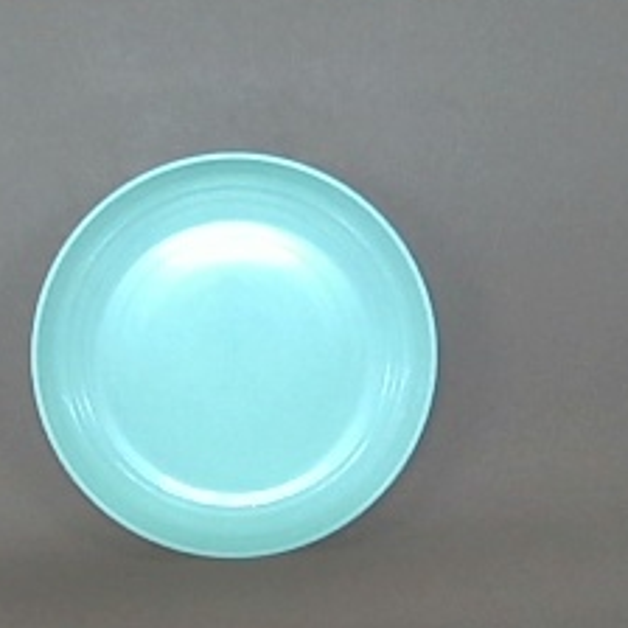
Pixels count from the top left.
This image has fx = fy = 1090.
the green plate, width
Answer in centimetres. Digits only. 19.7
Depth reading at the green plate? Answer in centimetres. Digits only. 55.0
